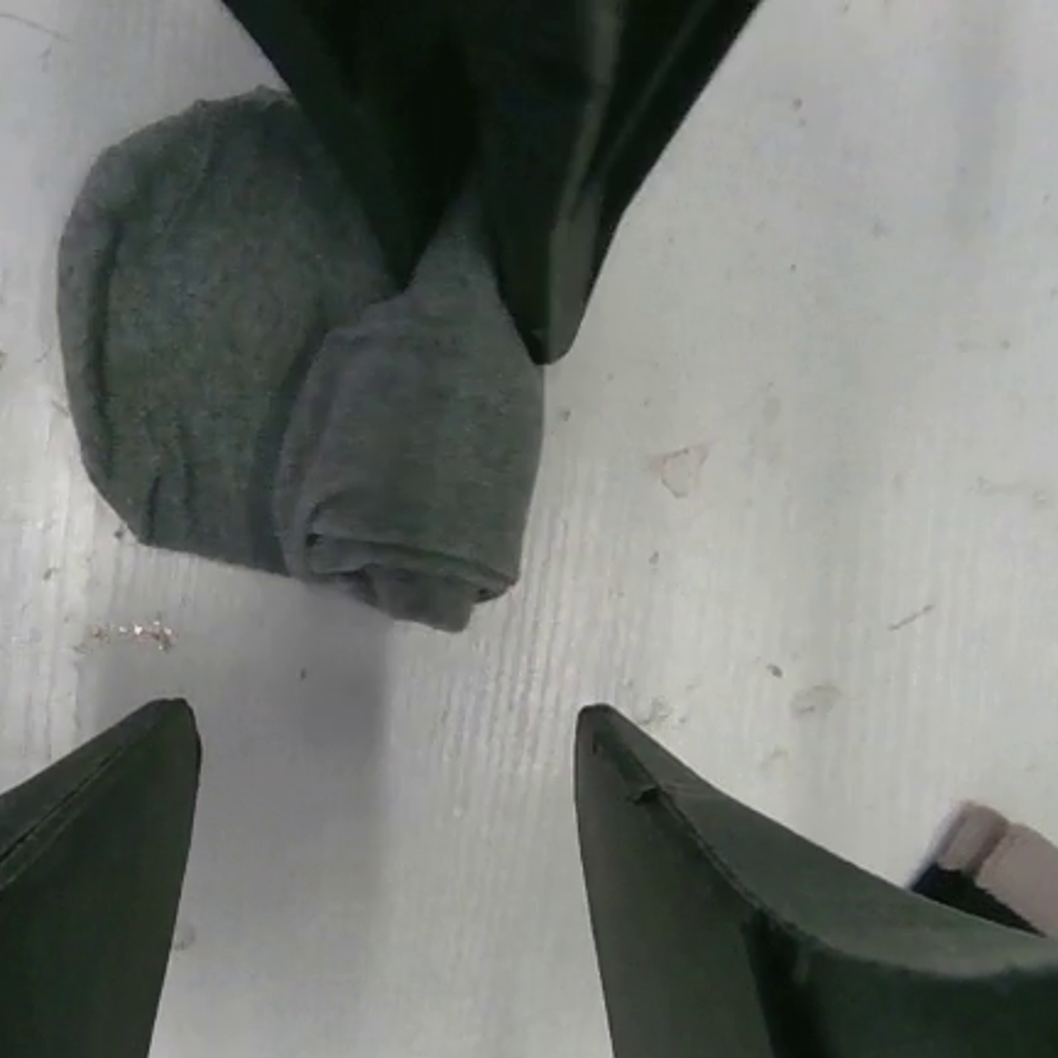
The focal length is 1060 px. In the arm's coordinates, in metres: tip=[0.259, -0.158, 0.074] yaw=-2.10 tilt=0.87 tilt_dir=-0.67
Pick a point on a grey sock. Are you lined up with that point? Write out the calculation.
Grey sock: at (304, 405)
Where the gripper would land if lowered vertically: (340, 674)
Offset right in the image ~ -0.008 m
Offset up in the image ~ 0.052 m
Image right, in the arm's axes = (cos(yaw), sin(yaw)) = (cos(-2.10), sin(-2.10)) = (-0.505, -0.863)
Image up, in the arm's axes = (-sin(yaw), cos(yaw)) = (0.863, -0.505)
Move = offset right * image right + offset up * image up = -0.008 * (-0.505, -0.863) + 0.052 * (0.863, -0.505) = (0.049, -0.019) m
Target = tip + move = (0.259, -0.158) + (0.049, -0.019) = (0.308, -0.177) m
Distance to move = sqrt(0.049**2 + (-0.019)**2) = 0.053 m
Lined up (within 0.02 m)? 0.053 >= 0.02, so no
